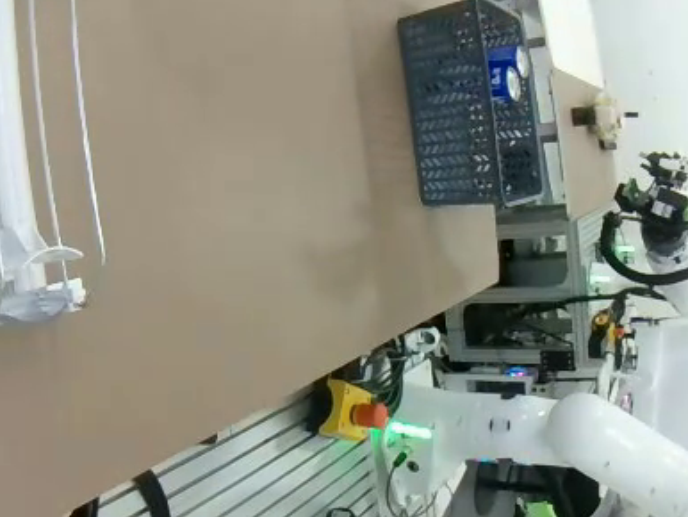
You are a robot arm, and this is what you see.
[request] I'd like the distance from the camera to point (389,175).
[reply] 86.2 cm.
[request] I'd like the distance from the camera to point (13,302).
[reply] 38.9 cm.
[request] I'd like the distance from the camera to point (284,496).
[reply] 84.9 cm.
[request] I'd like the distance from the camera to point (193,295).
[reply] 54.8 cm.
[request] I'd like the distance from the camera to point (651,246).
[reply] 97.5 cm.
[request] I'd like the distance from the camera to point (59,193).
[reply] 44.1 cm.
